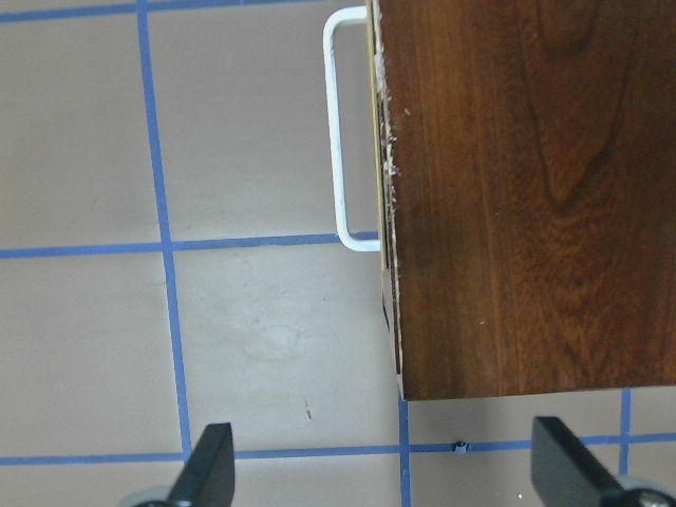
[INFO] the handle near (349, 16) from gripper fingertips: 27.6 centimetres
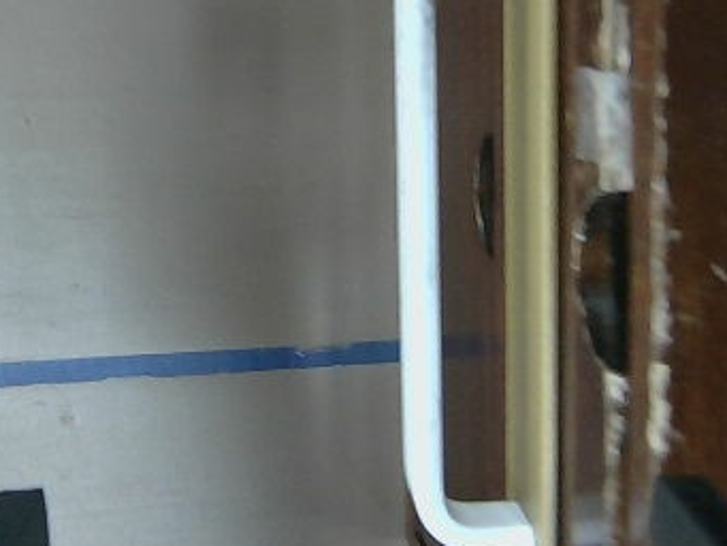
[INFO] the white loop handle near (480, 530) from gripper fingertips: 10.9 centimetres
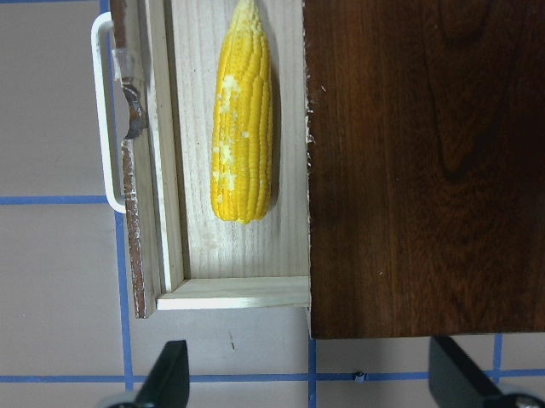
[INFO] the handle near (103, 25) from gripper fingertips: 30.3 centimetres
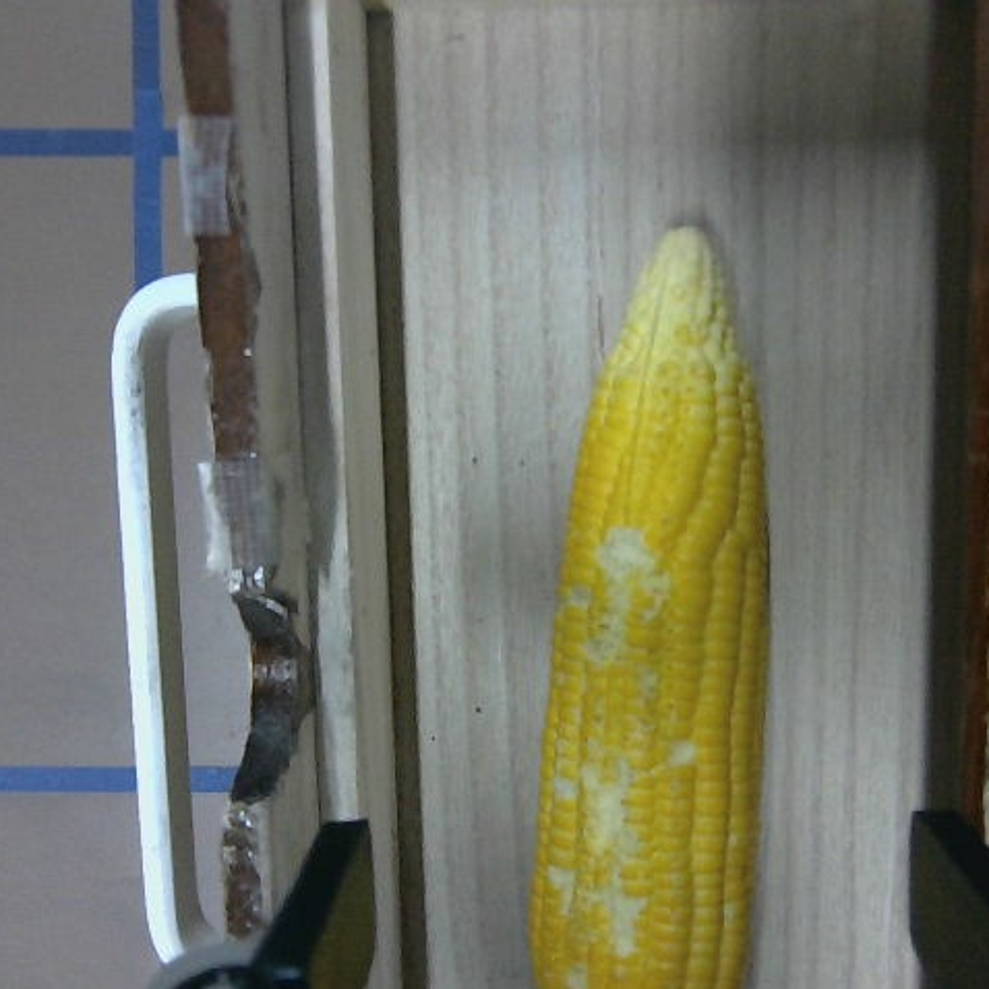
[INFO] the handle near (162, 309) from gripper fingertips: 15.1 centimetres
